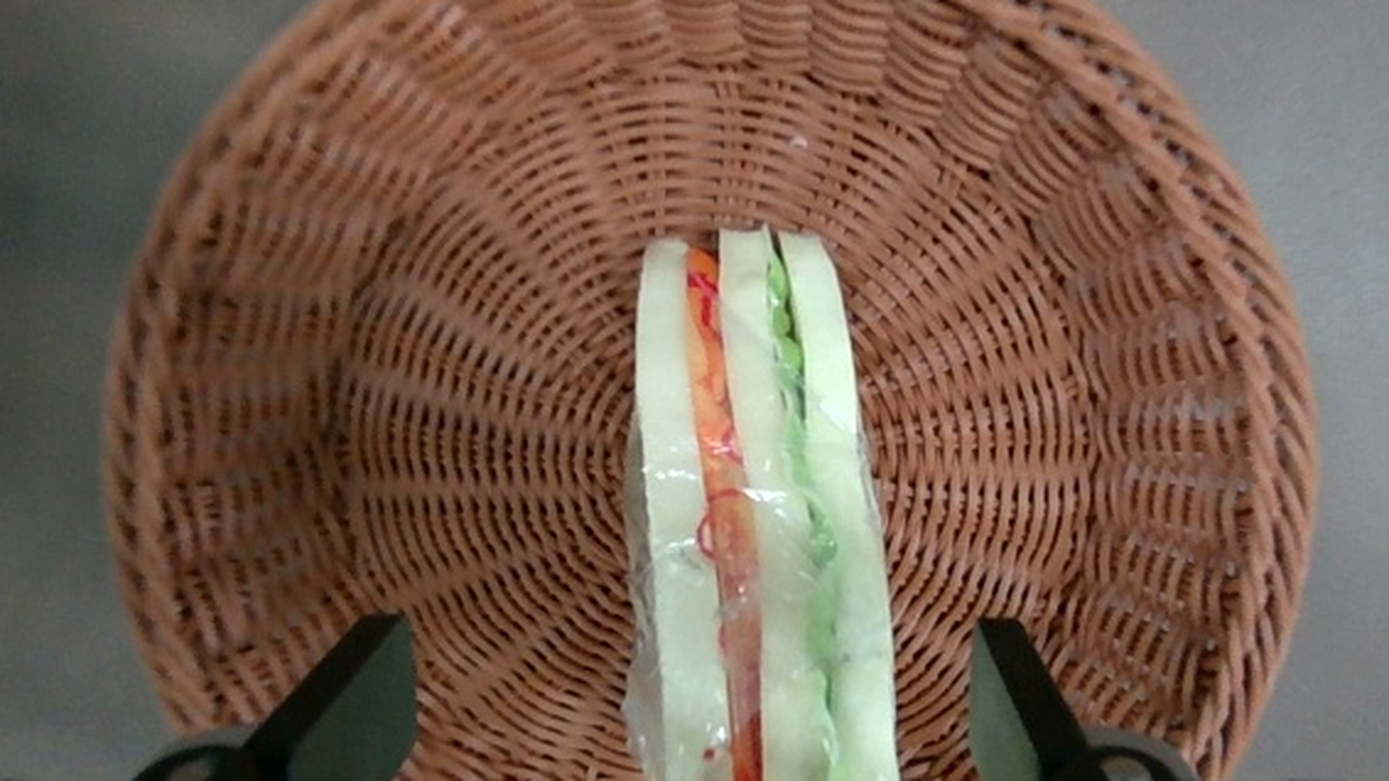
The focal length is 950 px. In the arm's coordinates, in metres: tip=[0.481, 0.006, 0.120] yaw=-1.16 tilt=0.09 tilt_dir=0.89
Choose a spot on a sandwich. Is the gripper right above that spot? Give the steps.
Sandwich: pixel (759, 588)
Spot straight below the gripper: (713, 582)
Gap right in the picture ~ 0.009 m
Gap up in the picture ~ -0.002 m
Picture right, in the arm's axes = (cos(yaw), sin(yaw)) = (cos(-1.16), sin(-1.16)) = (0.399, -0.917)
Picture up, in the arm's axes = (-sin(yaw), cos(yaw)) = (0.917, 0.399)
Move = gap right * picture right + gap up * picture up = 0.009 * (0.399, -0.917) + (-0.002) * (0.917, 0.399) = (0.002, -0.009) m
Goal = tip + move = (0.481, 0.006) + (0.002, -0.009) = (0.483, -0.003) m
Length of the move = sqrt(0.002**2 + (-0.009)**2) = 0.009 m
Lined up (within 0.02 m)? 0.009 < 0.02, so yes
